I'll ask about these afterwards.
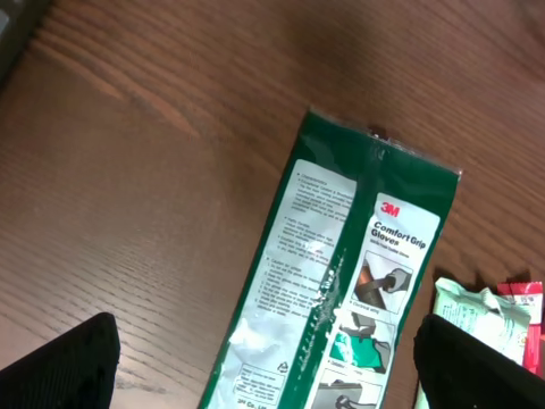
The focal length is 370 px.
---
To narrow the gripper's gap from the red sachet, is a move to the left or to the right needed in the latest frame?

right

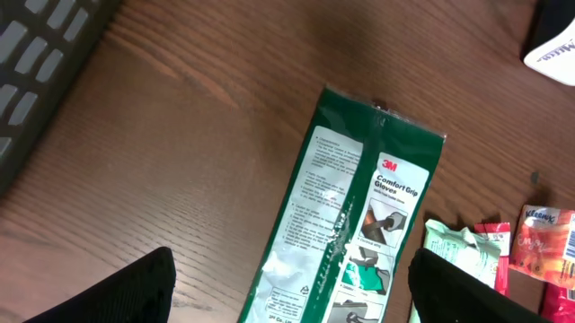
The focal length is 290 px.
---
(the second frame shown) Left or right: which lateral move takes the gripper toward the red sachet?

right

